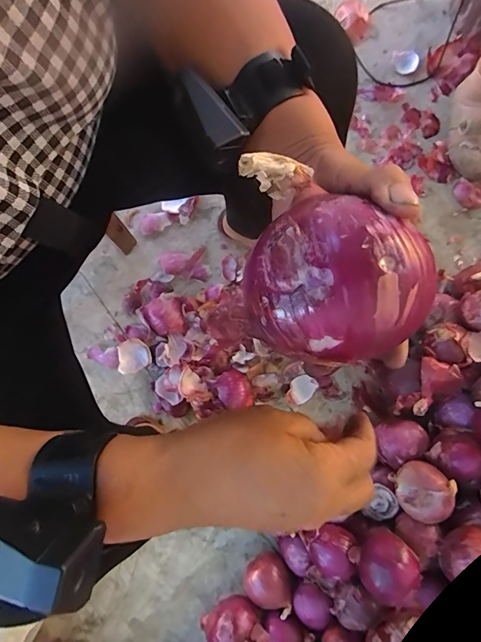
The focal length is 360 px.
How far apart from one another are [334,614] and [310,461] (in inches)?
21.00

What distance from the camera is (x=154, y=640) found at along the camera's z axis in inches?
24.91

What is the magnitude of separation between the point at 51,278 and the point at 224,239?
44.7 centimetres

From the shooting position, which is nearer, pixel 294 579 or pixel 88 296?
pixel 294 579

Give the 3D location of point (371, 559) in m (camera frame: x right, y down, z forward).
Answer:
(0.191, 0.348, 0.519)

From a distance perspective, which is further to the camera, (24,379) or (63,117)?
(24,379)

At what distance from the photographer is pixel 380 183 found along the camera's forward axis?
184mm

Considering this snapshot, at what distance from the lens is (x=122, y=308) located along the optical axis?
755 mm

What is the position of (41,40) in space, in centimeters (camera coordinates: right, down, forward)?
(-11.0, -15.5, 19.7)

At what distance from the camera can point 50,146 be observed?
251 millimetres

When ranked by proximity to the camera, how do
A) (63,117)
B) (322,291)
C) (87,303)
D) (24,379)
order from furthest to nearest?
(87,303) > (24,379) > (63,117) > (322,291)

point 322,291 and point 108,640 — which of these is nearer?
point 322,291

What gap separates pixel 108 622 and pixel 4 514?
26.51 inches

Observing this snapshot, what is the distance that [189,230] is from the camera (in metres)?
0.781

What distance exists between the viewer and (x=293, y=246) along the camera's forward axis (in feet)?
0.578

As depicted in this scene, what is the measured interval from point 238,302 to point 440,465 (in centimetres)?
44.6

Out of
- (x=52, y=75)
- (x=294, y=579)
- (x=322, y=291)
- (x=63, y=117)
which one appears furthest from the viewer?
(x=294, y=579)

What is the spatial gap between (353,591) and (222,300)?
0.538m

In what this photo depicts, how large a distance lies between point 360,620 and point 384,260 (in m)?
0.620

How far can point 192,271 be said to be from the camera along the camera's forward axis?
2.495 feet

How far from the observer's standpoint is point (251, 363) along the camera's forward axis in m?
0.718

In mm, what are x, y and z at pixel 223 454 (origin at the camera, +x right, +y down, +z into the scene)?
(-9, 71, 189)

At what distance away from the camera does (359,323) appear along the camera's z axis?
168 mm
